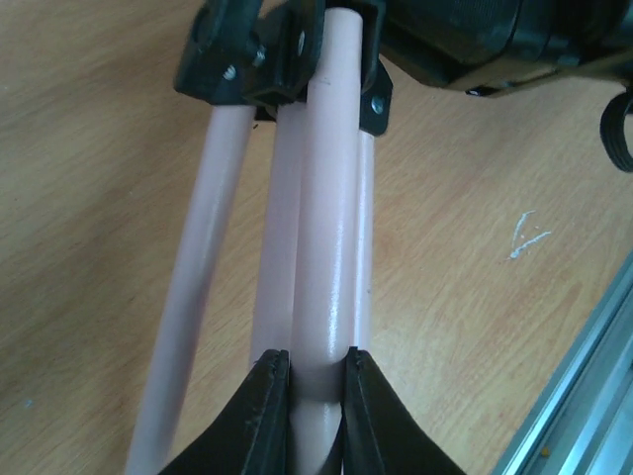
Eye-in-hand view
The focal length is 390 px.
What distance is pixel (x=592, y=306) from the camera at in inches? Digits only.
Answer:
11.2
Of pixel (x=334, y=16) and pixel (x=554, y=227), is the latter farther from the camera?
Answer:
Yes.
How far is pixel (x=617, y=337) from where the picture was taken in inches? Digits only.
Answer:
11.3
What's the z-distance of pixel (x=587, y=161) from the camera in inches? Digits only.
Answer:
12.4
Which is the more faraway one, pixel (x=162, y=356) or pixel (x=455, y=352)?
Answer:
pixel (x=455, y=352)
